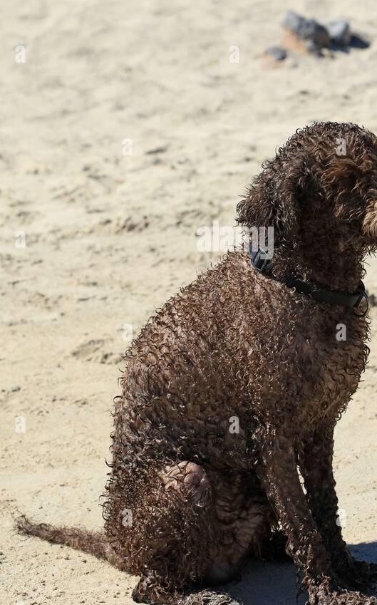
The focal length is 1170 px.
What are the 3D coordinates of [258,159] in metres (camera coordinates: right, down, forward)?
(0.51, -1.05, 8.58)

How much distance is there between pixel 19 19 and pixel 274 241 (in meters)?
8.40

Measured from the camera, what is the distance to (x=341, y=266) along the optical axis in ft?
13.2

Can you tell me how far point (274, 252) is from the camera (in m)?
4.06

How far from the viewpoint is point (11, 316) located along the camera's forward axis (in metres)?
7.19

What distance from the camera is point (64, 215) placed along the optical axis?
27.3 ft

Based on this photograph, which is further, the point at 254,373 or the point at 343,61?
the point at 343,61

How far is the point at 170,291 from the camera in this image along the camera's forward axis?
23.7ft

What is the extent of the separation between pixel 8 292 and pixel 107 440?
190 centimetres

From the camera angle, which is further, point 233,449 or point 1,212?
point 1,212

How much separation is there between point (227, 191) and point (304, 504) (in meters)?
4.40

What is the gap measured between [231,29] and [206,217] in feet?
11.1

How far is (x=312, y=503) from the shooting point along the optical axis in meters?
4.28

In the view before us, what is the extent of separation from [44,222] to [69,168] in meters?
0.92

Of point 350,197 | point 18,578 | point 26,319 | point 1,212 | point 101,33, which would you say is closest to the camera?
point 350,197

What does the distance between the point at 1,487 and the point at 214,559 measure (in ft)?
4.90

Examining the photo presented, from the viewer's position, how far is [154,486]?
13.9 feet

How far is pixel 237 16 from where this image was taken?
10.9m

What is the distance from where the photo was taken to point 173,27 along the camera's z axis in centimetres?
1099

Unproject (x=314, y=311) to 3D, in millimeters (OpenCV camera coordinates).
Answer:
(435, 32, 4031)

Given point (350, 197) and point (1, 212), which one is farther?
point (1, 212)

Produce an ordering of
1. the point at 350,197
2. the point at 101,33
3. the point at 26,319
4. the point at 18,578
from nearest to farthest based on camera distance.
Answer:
1. the point at 350,197
2. the point at 18,578
3. the point at 26,319
4. the point at 101,33

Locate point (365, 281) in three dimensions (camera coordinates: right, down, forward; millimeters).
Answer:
(1080, -130, 7106)
